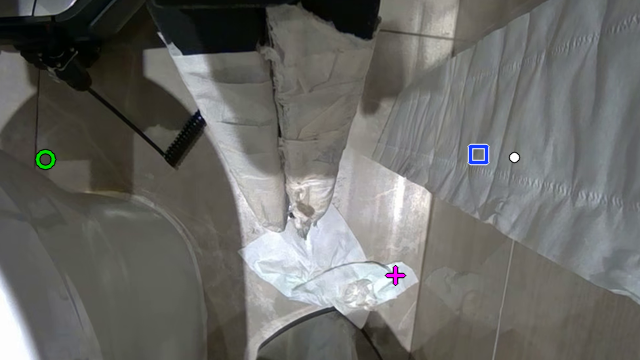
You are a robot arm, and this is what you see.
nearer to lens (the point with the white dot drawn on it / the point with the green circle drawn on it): The point with the white dot drawn on it.
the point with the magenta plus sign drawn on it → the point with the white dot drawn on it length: 0.50 m.
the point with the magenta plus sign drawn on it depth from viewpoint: 0.66 m.
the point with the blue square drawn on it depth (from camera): 0.23 m.
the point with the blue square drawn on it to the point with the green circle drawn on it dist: 0.68 m.
